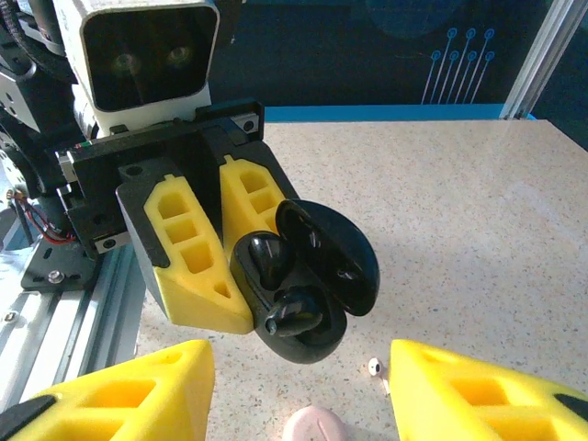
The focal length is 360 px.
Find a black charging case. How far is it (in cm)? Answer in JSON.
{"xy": [322, 261], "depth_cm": 12.1}
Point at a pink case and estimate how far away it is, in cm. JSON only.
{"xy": [310, 423], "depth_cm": 27.1}
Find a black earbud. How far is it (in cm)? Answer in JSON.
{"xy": [272, 254], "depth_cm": 11.6}
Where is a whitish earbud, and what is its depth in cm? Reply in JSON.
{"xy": [377, 367], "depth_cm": 31.6}
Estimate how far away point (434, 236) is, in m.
0.451
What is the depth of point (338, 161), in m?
0.560
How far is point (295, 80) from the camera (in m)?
0.672
